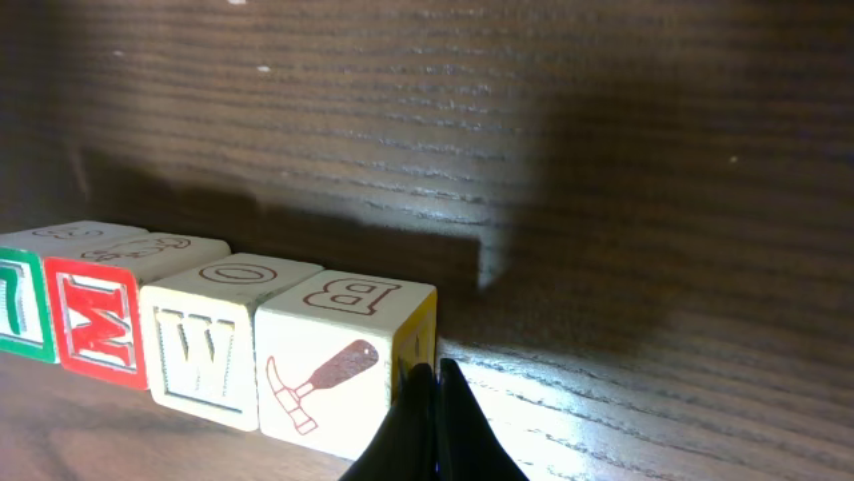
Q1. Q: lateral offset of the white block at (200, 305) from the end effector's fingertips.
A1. 4.6 centimetres to the left.

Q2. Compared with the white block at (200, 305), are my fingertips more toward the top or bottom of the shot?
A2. Bottom.

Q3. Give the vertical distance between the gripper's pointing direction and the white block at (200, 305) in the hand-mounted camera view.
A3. 2.1 centimetres up.

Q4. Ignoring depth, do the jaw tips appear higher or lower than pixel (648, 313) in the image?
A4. Lower.

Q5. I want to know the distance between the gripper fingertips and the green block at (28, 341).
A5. 10.8 centimetres.

